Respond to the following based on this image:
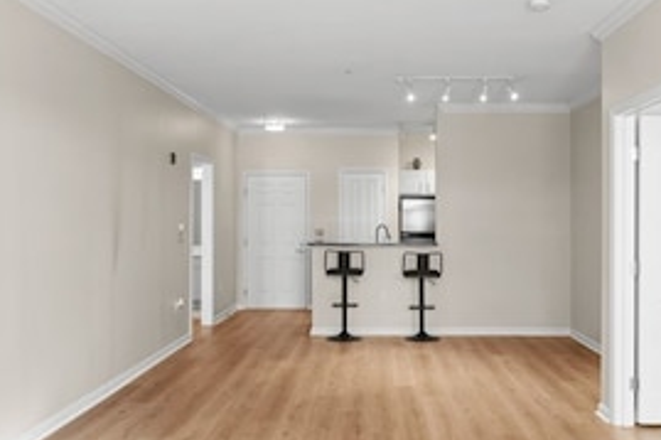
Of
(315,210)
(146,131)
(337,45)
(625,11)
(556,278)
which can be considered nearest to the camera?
(625,11)

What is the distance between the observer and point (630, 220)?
4.15 m

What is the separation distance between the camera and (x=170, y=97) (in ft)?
22.0

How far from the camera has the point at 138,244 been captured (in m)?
5.83

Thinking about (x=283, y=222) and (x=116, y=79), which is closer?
(x=116, y=79)

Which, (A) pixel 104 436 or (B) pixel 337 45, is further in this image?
(B) pixel 337 45

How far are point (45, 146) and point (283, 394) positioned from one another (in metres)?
2.47

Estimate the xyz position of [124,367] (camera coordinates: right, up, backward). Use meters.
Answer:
(-1.64, -1.19, -5.51)

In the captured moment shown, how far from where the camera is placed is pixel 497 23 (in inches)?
173

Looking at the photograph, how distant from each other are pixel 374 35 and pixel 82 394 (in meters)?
3.22

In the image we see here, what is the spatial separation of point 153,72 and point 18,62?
6.76 feet

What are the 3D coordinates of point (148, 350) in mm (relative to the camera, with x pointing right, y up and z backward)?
(-1601, -1163, -6095)

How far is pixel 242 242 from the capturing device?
1013cm

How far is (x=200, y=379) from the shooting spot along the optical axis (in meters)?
5.70

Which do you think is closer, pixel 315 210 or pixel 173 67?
pixel 173 67

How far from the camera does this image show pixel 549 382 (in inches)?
216

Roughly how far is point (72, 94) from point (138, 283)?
185 cm

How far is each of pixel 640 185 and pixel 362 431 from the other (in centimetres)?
236

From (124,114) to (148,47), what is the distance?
635mm

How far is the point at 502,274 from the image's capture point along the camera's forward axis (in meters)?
7.70

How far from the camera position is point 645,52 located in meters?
3.75

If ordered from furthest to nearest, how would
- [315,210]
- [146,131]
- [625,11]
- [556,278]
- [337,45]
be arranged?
[315,210]
[556,278]
[146,131]
[337,45]
[625,11]

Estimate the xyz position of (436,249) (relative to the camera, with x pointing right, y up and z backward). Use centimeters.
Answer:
(124, -34, -764)
